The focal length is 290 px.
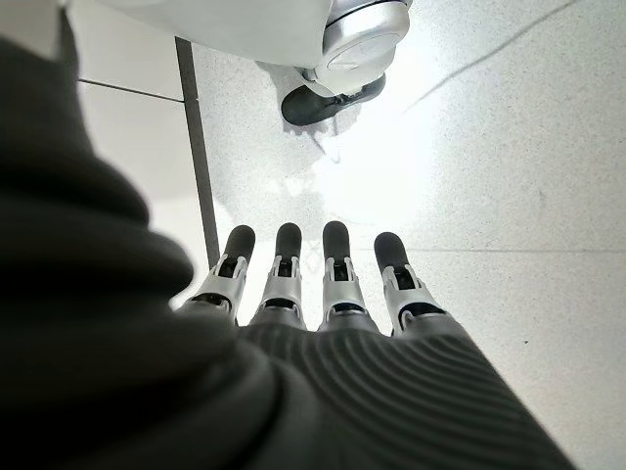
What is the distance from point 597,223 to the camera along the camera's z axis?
0.52 m

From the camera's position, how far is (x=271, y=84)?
557mm

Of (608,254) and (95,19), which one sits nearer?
(95,19)

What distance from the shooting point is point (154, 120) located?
416mm

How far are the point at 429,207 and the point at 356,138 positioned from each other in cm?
19.7

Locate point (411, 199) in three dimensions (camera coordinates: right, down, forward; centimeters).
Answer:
(24.3, -7.3, 57.6)

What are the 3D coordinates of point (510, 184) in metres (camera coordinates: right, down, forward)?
(0.406, -0.095, 0.534)

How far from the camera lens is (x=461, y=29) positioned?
0.48 metres

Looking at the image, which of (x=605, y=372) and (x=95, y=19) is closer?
(x=95, y=19)

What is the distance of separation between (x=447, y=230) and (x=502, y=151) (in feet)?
0.54

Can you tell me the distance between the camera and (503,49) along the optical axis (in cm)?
47.1

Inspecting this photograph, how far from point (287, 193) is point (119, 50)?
359mm

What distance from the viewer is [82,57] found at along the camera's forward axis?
0.30m

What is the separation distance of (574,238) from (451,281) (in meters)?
0.22

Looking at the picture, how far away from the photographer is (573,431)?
0.66 metres

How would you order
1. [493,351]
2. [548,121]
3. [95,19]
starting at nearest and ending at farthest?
[95,19] < [548,121] < [493,351]

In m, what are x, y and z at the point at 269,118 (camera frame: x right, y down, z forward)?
(-0.036, -0.231, 0.576)

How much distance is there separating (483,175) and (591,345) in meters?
0.43

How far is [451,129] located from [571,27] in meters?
0.22

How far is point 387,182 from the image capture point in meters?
0.57

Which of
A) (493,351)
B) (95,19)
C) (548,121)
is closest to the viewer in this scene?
(95,19)

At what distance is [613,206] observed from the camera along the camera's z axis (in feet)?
1.64

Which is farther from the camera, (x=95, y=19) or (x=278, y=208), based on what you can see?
(x=278, y=208)
